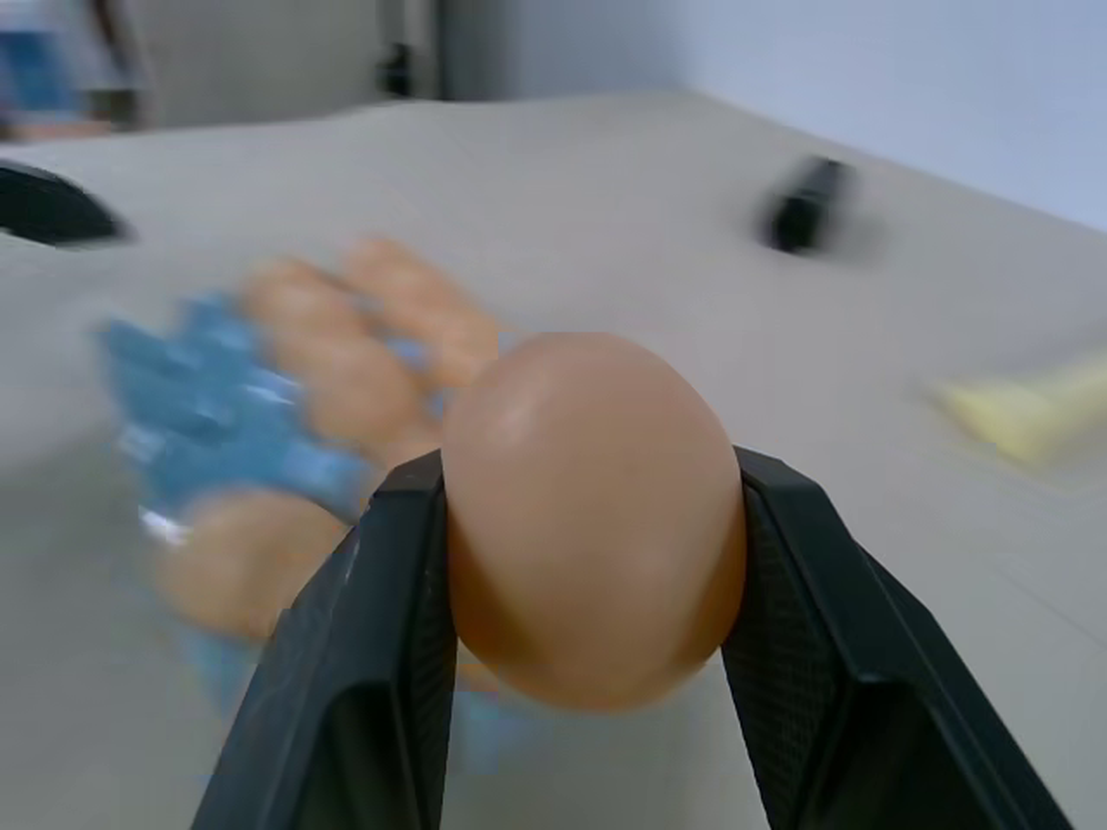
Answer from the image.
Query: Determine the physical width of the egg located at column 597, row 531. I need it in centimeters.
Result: 3.4 cm
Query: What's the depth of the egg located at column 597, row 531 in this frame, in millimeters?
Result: 72 mm
